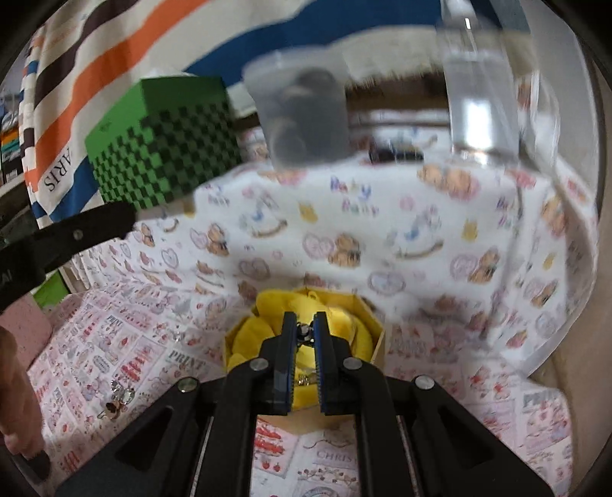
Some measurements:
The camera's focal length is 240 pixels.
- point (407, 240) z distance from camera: 0.166m.
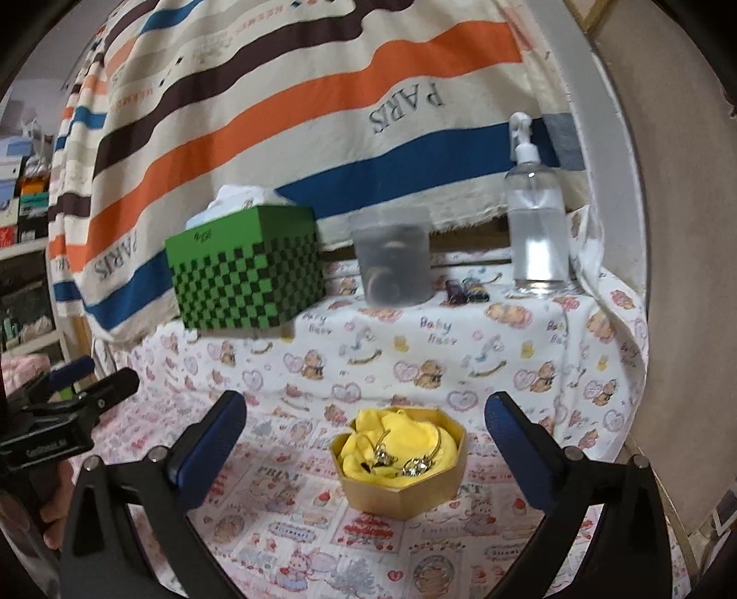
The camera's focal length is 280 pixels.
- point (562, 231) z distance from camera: 0.246m.
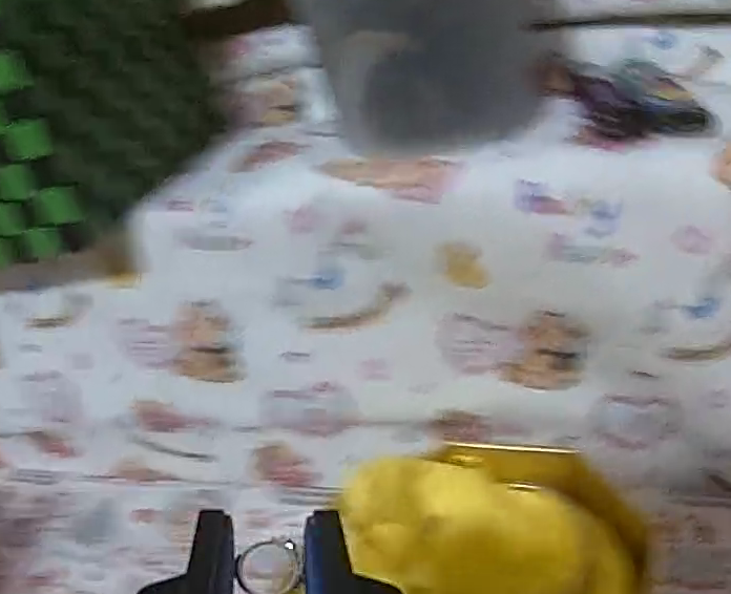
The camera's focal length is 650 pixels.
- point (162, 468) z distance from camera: 0.305m.
